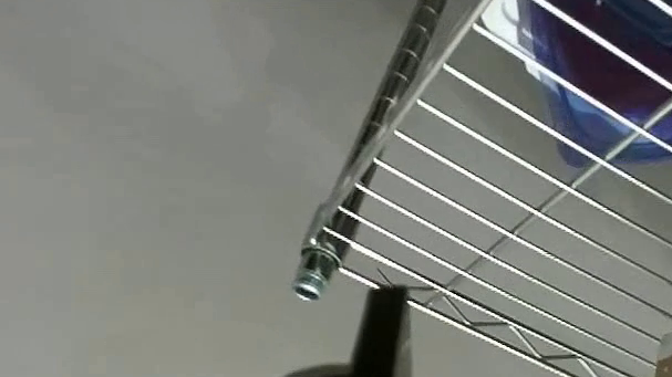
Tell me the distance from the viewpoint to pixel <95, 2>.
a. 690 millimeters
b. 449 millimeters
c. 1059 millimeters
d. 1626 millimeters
a
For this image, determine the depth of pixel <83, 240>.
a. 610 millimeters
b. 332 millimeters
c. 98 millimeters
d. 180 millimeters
a
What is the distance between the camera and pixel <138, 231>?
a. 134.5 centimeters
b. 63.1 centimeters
b
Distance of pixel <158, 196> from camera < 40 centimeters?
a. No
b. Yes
a
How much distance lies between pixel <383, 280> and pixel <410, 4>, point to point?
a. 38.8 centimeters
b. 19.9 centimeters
a
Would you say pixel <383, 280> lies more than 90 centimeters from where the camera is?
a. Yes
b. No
b
